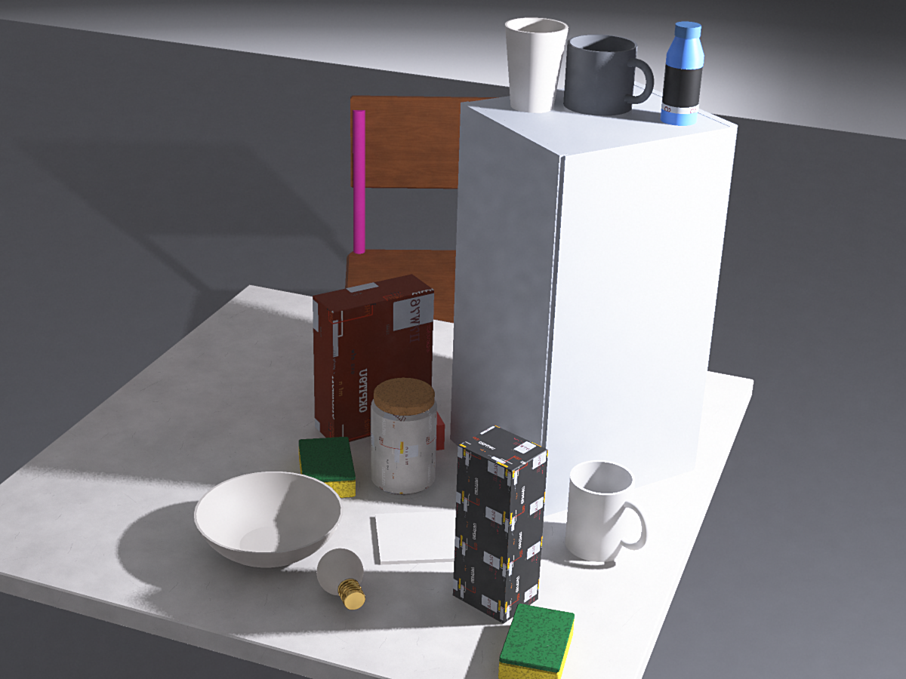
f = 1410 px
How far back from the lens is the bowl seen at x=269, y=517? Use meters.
1.77
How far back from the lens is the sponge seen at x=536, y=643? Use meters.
1.53
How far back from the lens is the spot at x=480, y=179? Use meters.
1.75
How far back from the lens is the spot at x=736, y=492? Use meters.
3.39
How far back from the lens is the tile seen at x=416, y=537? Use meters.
1.74
